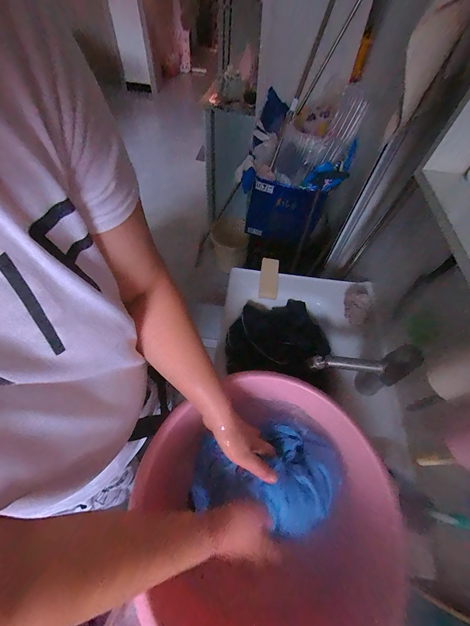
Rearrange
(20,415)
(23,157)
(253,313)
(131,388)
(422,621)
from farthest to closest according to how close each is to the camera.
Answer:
(253,313), (422,621), (131,388), (20,415), (23,157)

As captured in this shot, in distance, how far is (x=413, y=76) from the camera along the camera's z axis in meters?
0.465

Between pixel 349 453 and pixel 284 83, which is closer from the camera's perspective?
pixel 349 453

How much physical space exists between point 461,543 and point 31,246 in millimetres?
676

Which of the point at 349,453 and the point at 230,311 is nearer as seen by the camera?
the point at 349,453

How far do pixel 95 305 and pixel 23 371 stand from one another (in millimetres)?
69

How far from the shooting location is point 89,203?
0.194 meters

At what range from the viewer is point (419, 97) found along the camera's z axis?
48.3 centimetres

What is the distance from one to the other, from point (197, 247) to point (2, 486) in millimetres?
1422

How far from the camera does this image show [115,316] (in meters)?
0.244

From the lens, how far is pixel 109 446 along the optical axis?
31.7 cm

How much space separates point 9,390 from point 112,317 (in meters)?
0.090

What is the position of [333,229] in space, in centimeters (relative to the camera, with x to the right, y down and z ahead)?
(39.6, -33.5, 102.9)

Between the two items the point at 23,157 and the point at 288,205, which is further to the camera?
the point at 288,205

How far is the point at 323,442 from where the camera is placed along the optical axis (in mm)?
448

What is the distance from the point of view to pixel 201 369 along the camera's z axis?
36.0 cm

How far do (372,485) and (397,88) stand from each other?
772 millimetres

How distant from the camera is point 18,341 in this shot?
0.602 feet

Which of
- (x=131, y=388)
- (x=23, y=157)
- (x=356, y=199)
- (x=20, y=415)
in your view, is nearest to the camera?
(x=23, y=157)

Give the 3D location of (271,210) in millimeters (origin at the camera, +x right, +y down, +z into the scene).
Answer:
(156, -432, 1080)

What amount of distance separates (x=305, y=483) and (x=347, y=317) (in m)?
0.394

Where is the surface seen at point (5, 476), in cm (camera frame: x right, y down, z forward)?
(-17.3, 12.3, 19.3)

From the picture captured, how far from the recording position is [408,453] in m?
0.481
